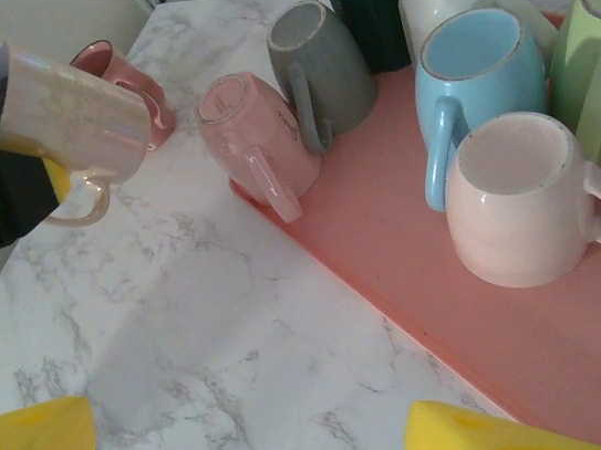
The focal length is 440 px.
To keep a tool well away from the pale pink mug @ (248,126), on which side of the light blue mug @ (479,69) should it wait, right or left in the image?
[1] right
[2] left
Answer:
1
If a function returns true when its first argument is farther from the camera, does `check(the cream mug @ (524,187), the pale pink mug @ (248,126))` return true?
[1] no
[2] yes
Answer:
1
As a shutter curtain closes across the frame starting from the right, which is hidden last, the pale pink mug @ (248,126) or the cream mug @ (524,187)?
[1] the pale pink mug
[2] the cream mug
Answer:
1
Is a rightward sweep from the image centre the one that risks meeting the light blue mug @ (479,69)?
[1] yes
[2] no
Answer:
1
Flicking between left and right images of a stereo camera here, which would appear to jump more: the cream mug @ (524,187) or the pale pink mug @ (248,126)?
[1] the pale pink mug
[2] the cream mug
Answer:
2
